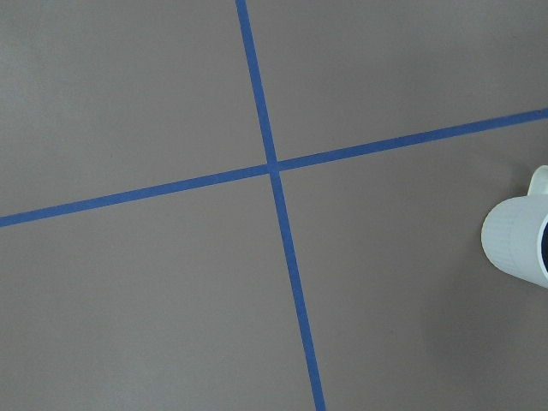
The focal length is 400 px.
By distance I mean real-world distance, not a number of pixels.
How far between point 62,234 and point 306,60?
303mm

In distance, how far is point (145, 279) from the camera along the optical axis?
403mm

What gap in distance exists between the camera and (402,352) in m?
0.395

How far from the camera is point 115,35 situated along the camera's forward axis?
0.403m

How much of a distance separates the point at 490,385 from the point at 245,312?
0.830 ft

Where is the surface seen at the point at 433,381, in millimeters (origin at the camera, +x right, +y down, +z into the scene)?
(158, 172, 394)

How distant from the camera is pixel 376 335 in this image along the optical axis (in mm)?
396

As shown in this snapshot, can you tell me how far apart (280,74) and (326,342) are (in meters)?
0.271

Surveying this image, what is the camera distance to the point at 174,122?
0.402 meters

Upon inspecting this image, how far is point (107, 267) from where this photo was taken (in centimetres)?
40.4

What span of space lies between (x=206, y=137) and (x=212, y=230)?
0.094m

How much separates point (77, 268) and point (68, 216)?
5.4cm

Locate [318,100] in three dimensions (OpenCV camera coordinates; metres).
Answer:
(0.044, -0.107, 0.397)

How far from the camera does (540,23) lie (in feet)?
1.280

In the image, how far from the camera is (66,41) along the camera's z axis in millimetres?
405

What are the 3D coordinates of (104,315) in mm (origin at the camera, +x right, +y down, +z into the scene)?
(-172, 109, 404)

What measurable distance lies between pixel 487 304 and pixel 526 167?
140 millimetres

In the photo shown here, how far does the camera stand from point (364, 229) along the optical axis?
0.396 metres
